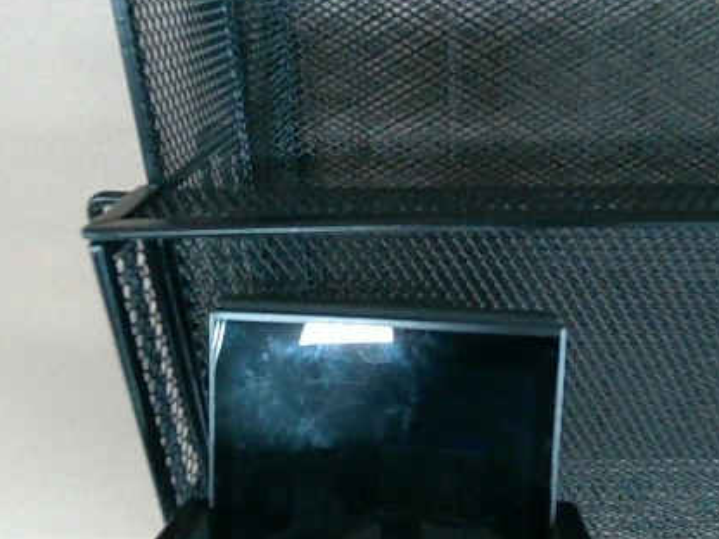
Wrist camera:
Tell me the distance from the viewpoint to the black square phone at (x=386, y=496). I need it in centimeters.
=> approx. 13.7 cm
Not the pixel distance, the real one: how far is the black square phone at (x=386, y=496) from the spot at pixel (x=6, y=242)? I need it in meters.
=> approx. 0.246 m
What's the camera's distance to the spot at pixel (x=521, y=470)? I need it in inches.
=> approx. 5.2 in
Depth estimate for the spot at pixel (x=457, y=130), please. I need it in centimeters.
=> approx. 26.7 cm
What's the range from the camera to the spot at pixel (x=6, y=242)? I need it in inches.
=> approx. 12.3 in
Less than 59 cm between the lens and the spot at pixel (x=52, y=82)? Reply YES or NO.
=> YES
